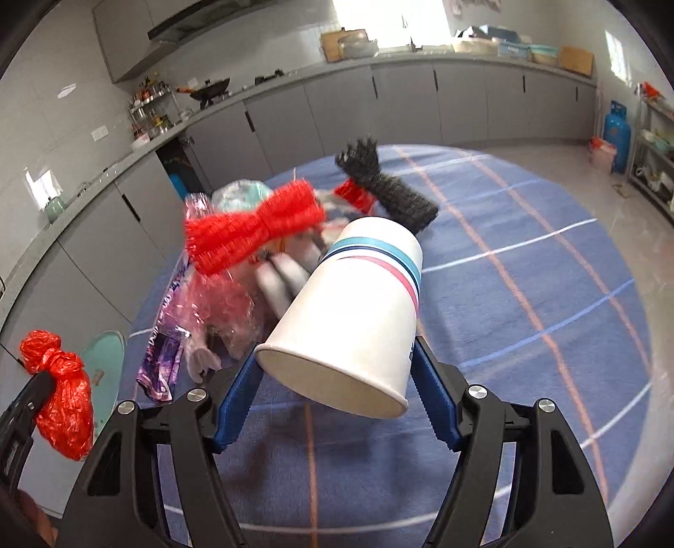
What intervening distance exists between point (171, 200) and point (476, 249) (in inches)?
55.27

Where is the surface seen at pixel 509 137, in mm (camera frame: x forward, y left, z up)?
(1521, -1432, 1129)

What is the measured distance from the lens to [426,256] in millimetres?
225

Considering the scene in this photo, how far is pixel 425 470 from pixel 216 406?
0.12 meters

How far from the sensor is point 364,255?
0.11m

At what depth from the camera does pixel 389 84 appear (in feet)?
4.17

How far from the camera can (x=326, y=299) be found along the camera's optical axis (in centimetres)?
9.8

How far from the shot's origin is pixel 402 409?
8.6 centimetres

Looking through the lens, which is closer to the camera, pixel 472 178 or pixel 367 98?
pixel 472 178

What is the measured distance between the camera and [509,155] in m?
1.46

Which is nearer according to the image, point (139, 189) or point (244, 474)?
point (244, 474)

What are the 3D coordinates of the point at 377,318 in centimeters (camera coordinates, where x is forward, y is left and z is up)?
(9.4, -1.6, -1.5)

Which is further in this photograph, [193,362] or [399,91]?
[399,91]

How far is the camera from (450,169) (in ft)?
1.05

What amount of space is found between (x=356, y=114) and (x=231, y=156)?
2.827 feet

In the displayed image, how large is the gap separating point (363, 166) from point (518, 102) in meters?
2.15

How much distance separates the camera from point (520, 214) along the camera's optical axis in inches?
8.86

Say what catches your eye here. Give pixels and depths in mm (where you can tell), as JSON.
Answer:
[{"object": "bag", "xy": [59, 392]}, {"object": "white paper cup", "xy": [358, 304], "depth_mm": 96}, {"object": "blue checked cloth", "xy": [527, 274], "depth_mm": 176}]
